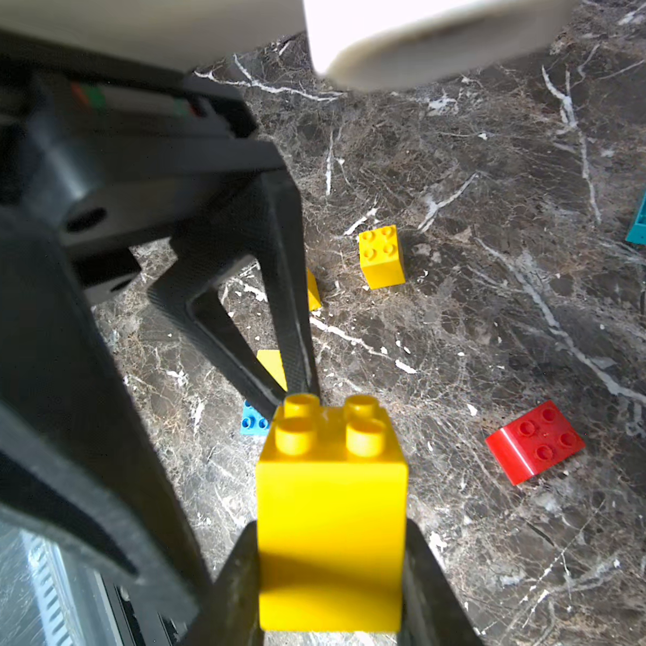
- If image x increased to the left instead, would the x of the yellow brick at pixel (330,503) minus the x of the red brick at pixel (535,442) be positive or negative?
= positive
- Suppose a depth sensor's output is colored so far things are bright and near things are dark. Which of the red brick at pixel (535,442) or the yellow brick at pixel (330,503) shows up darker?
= the yellow brick
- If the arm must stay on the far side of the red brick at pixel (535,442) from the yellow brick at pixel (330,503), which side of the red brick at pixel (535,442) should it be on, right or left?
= right
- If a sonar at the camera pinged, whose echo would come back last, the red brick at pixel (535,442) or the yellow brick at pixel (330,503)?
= the red brick
